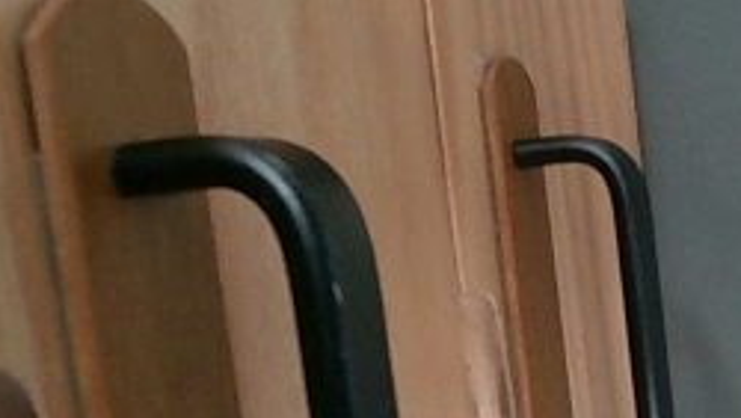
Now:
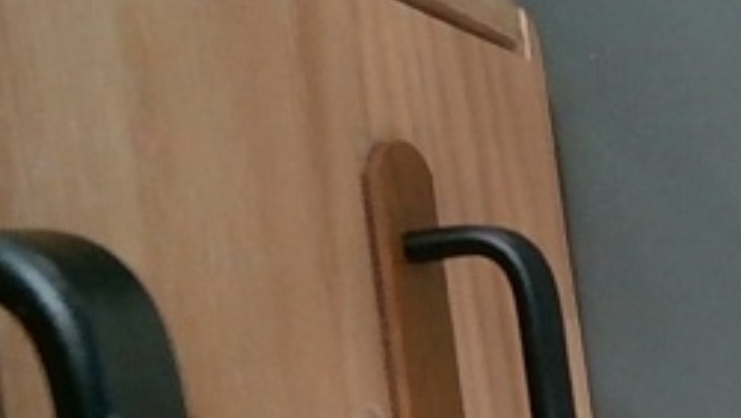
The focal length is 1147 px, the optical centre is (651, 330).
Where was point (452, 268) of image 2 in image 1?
[550, 173]
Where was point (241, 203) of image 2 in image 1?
[382, 114]
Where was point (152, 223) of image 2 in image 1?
[318, 131]
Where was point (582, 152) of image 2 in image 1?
[656, 67]
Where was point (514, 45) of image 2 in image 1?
out of view
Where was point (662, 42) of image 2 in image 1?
out of view
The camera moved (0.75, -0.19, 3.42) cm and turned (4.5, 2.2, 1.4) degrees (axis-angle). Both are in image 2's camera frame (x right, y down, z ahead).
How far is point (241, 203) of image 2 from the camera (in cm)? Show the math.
In image 1: (382, 114)
Lens distortion: small
With the camera's turn undone = (382, 114) rotated by (-4.5, -2.2, -1.4) degrees = (334, 212)
Parallax in x = 334 - 241 = 93 px
Pixels from centre = 334 - 651 = -317 px
Depth = (focal length × move right - pixels from centre × move ahead) / parallax = (1147 × 0.75 - (-317) × 3.42) / 93 = (860.25 - (-1084.14)) / 93 = 1944.39 / 93 = 20.9 cm
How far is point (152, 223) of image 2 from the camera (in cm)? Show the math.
In image 1: (318, 131)
Lens distortion: small
With the camera's turn undone = (318, 131) rotated by (-4.5, -2.2, -1.4) degrees = (270, 230)
Parallax in x = 270 - 152 = 118 px
Pixels from centre = 270 - 651 = -381 px
Depth = (focal length × move right - pixels from centre × move ahead) / parallax = (1147 × 0.75 - (-381) × 3.42) / 118 = (860.25 - (-1303.02)) / 118 = 2163.27 / 118 = 18.3 cm
